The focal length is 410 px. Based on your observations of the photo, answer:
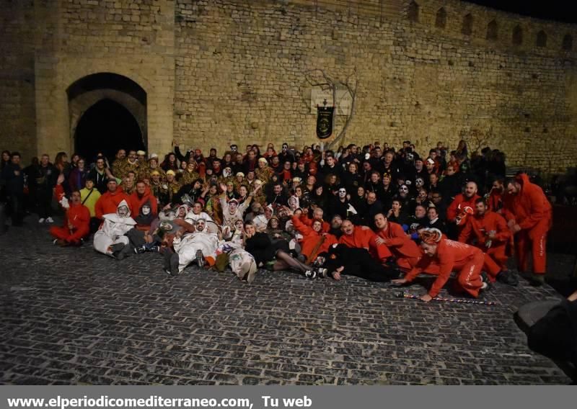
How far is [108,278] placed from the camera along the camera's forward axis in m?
6.03

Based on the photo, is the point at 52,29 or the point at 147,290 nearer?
the point at 147,290

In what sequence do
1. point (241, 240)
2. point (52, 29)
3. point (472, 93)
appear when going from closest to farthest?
point (241, 240)
point (52, 29)
point (472, 93)

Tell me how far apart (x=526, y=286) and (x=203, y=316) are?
15.8 ft

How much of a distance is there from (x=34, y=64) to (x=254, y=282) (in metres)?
10.7

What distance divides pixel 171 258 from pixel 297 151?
8106mm

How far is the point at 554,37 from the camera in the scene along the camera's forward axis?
61.3 ft

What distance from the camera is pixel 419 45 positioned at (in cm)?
1609

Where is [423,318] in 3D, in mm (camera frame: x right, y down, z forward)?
(1625, 1374, 4914)

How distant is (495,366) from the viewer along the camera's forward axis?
388 centimetres

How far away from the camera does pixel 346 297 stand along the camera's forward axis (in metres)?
5.58

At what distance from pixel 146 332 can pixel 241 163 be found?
22.6 ft

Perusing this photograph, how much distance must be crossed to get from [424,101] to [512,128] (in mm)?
5059

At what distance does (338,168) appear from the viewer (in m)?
10.2

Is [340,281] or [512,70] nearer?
[340,281]

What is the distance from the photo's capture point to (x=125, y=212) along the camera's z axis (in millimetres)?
7660

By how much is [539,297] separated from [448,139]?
497 inches

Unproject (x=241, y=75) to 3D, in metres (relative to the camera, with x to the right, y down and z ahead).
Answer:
(-1.62, -4.42, 14.04)

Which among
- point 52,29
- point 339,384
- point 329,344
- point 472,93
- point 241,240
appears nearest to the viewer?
point 339,384

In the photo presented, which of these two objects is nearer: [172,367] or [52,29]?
[172,367]

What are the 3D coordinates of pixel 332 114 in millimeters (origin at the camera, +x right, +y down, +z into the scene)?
(1633, -3387, 15305)

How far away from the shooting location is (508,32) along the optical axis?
696 inches

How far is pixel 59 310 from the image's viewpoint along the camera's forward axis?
15.9ft
